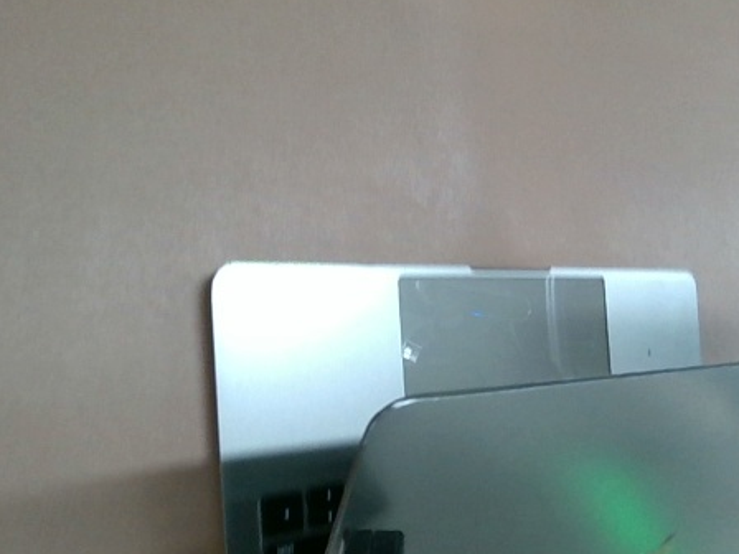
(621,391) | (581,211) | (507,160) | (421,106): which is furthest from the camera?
(581,211)

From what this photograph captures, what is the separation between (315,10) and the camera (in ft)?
0.95

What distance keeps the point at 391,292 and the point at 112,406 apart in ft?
0.40

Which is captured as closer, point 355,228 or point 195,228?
point 195,228

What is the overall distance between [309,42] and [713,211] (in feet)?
0.95

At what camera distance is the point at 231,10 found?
270 millimetres

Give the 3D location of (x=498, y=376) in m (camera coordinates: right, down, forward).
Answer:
(0.064, 0.049, 0.307)

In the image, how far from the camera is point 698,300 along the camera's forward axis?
1.285 ft

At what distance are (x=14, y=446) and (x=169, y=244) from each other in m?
0.09

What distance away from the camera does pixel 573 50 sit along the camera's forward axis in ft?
1.19

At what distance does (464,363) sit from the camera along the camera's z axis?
29.8 centimetres

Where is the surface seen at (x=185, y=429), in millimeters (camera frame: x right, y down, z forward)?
(-68, 57, 240)

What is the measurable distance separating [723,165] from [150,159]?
1.204ft

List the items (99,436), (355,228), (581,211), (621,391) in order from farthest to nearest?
(581,211) → (355,228) → (99,436) → (621,391)

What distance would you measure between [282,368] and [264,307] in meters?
0.03

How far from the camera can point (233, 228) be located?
25.9 centimetres

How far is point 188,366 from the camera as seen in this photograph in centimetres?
24.4

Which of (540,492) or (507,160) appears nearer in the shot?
(540,492)

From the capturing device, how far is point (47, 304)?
22.5 cm

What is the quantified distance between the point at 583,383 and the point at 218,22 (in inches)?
7.90

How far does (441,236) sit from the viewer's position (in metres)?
0.31

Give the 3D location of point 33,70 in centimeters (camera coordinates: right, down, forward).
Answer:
(-11.5, -7.1, 23.3)

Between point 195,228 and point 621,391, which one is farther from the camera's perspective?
point 195,228
